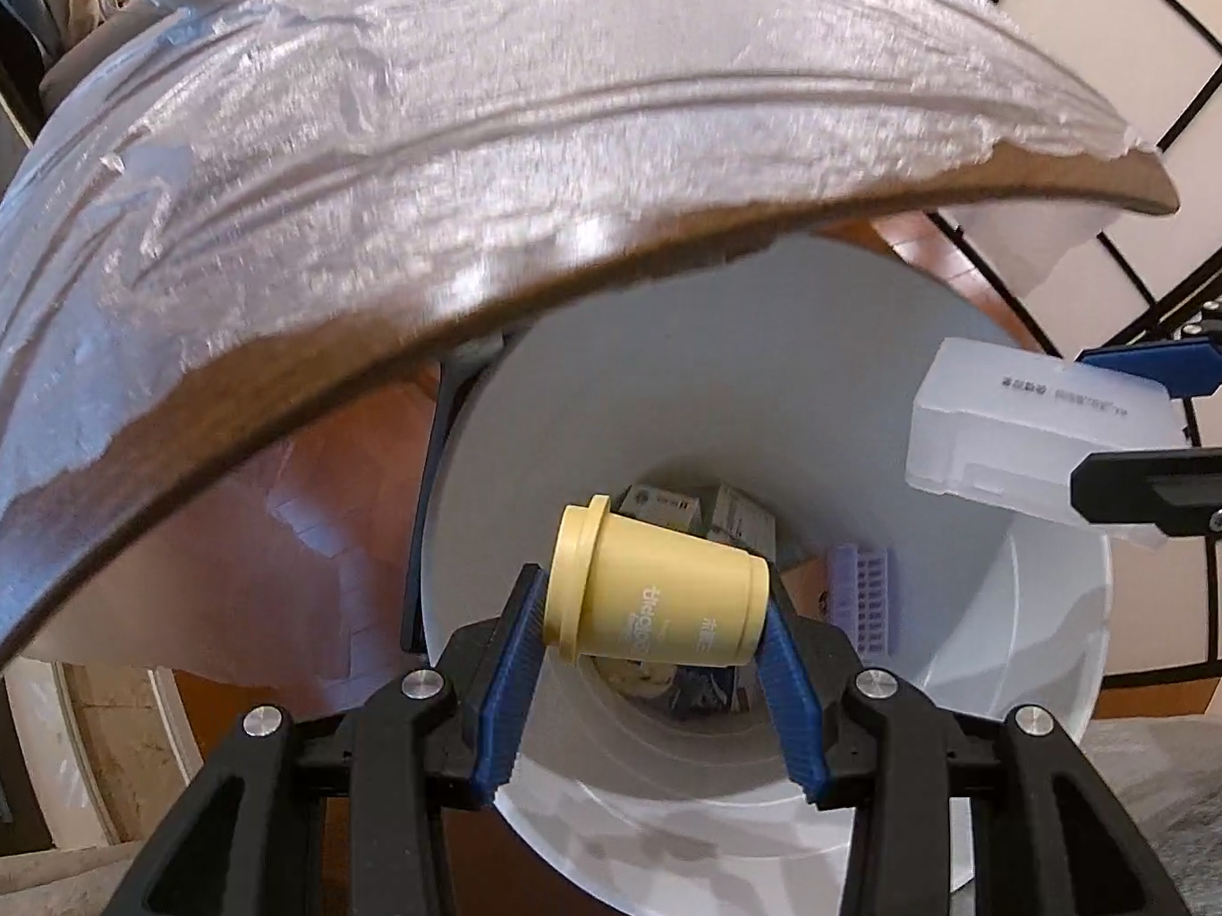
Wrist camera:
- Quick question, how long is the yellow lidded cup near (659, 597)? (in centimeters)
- I'd say 4.1cm.
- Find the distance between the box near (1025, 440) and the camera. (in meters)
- I'd estimate 0.109m.
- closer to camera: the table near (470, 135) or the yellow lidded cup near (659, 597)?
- The yellow lidded cup is closest.
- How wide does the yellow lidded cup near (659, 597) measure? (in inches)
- About 1.0in across.
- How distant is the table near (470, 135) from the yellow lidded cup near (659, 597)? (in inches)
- I get 4.8in.
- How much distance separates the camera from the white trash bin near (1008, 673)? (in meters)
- It's about 0.203m away.
